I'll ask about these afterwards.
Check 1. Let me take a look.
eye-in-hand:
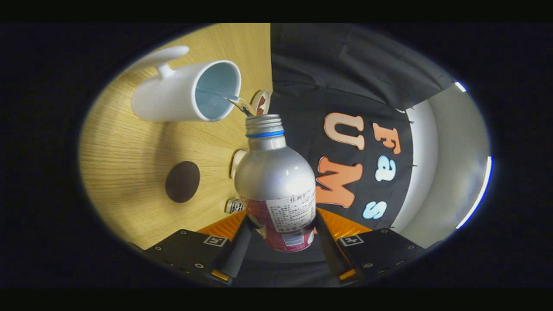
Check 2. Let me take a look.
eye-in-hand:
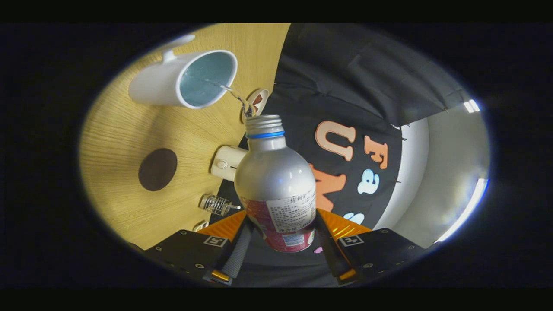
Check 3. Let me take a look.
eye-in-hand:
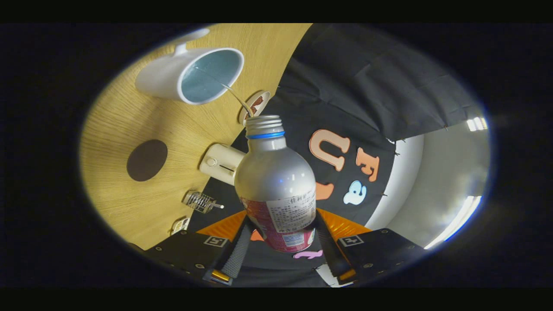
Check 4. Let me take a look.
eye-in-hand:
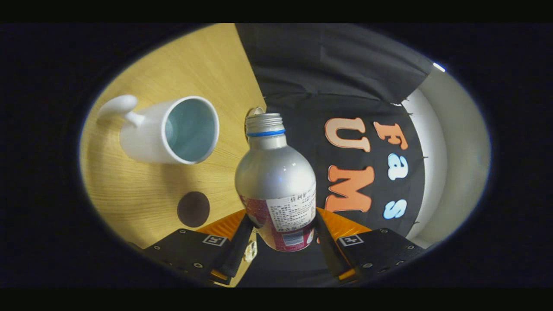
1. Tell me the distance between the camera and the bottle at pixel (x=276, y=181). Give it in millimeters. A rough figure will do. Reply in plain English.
Looking through the camera, the bottle at pixel (x=276, y=181) is about 89 mm away.
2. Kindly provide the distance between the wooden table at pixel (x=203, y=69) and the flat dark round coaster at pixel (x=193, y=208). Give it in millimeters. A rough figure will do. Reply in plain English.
The estimated distance from the flat dark round coaster at pixel (x=193, y=208) to the wooden table at pixel (x=203, y=69) is 353 mm.
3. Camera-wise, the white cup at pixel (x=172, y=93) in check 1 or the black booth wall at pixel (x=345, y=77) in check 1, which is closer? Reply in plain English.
From the camera's viewpoint, the closer of the white cup at pixel (x=172, y=93) in check 1 and the black booth wall at pixel (x=345, y=77) in check 1 is the white cup.
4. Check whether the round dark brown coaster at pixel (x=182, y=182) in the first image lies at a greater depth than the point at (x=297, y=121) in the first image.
no
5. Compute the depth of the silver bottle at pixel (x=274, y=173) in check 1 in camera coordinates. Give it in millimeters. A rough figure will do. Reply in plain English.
Seen from the camera, the silver bottle at pixel (x=274, y=173) in check 1 lies at a depth of 95 mm.
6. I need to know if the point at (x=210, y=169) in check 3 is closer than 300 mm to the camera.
no
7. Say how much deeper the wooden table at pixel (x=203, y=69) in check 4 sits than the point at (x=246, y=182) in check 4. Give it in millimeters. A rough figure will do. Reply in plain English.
Relative to the camera, the wooden table at pixel (x=203, y=69) in check 4 is deeper than the point at (x=246, y=182) in check 4 by 122 mm.
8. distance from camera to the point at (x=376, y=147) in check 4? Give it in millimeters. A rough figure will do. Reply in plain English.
The estimated depth of the point at (x=376, y=147) in check 4 from the camera is 781 mm.
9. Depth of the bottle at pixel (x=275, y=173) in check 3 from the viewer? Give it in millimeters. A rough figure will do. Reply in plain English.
The z-distance from the camera to the bottle at pixel (x=275, y=173) in check 3 is 95 mm.
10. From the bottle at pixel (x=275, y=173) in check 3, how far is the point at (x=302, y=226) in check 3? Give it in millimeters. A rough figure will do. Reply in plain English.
Straight-line distance, the bottle at pixel (x=275, y=173) in check 3 to the point at (x=302, y=226) in check 3: 62 mm.
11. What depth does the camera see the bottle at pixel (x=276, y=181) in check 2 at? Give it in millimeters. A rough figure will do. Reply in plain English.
The scene depth at the bottle at pixel (x=276, y=181) in check 2 is 91 mm.
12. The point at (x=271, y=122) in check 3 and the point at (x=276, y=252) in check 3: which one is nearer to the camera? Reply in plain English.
Comparing how far the point at (x=271, y=122) in check 3 and the point at (x=276, y=252) in check 3 are from the camera, the nearer is the point at (x=271, y=122) in check 3.
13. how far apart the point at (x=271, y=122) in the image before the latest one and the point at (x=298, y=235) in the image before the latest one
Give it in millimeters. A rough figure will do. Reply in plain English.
The segment joining the point at (x=271, y=122) in the image before the latest one and the point at (x=298, y=235) in the image before the latest one has a length of 113 mm.
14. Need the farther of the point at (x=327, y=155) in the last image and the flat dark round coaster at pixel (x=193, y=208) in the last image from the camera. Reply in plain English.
Out of the point at (x=327, y=155) in the last image and the flat dark round coaster at pixel (x=193, y=208) in the last image, the one further from the camera is the point at (x=327, y=155) in the last image.
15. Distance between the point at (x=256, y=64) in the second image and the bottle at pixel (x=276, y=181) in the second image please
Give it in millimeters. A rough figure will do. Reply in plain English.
A string stretched from the point at (x=256, y=64) in the second image to the bottle at pixel (x=276, y=181) in the second image would measure 491 mm.
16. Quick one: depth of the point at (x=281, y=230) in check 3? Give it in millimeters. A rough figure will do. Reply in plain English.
Along the camera's viewing axis, the point at (x=281, y=230) in check 3 is 107 mm out.
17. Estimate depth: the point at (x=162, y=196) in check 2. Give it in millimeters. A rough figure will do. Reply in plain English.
The point at (x=162, y=196) in check 2 appears at a camera distance of 207 mm.
